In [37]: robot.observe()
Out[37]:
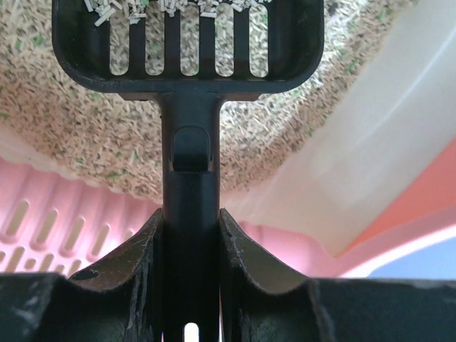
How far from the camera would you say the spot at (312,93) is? Approx. 20.7 cm
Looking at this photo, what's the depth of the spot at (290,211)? Approx. 27.3 cm
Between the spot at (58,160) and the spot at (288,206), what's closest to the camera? The spot at (58,160)
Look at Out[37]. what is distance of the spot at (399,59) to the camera Approx. 21.4 cm
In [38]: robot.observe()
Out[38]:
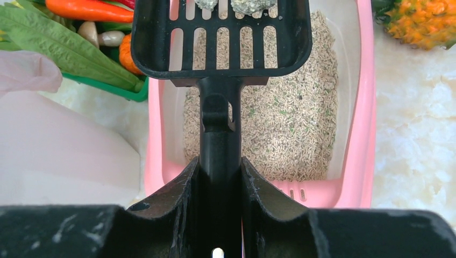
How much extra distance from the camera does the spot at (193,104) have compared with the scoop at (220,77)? Approx. 26.7 cm
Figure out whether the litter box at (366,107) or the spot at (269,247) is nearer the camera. The spot at (269,247)
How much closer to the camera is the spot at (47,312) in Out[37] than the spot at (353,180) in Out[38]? 21.1 cm
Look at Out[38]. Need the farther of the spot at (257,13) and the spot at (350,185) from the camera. The spot at (350,185)
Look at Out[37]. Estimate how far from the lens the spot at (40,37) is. Approx. 14.2 cm
